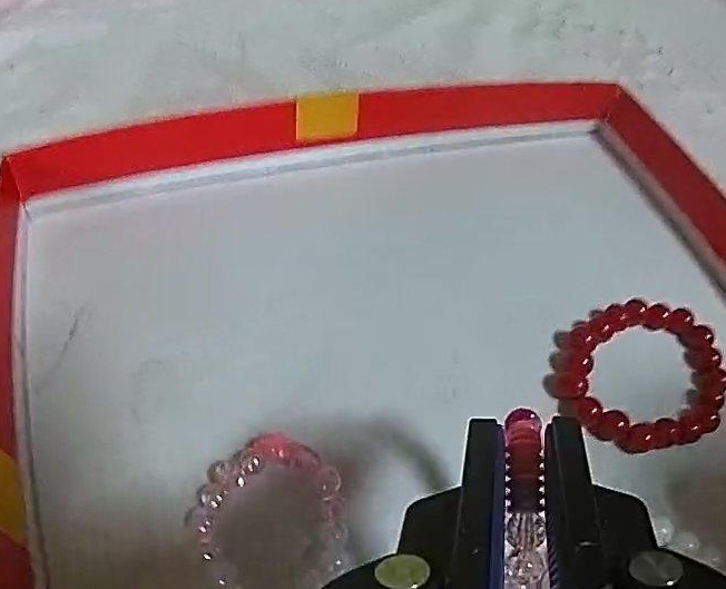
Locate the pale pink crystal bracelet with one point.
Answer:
(271, 532)

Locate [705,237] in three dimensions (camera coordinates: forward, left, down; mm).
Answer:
(257, -140, -23)

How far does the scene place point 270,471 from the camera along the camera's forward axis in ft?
0.603

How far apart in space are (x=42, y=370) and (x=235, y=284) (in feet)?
0.232

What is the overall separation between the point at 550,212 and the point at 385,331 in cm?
9.2

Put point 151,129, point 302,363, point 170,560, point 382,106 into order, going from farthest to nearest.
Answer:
point 382,106 > point 151,129 > point 302,363 > point 170,560

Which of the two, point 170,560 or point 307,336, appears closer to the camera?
point 170,560

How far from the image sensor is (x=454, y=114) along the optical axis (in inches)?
10.92

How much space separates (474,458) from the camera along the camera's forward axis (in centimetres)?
11.2

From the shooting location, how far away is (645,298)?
239 mm

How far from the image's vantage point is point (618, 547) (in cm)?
8.2

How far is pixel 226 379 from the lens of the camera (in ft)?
0.666

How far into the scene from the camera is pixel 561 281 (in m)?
0.240

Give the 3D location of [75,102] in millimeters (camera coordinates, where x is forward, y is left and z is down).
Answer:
(301, 143, -88)

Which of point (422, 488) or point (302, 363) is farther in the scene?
point (302, 363)

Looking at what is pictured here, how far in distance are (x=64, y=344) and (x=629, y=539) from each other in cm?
18.0

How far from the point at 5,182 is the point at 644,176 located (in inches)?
10.35

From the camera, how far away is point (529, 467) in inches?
4.85
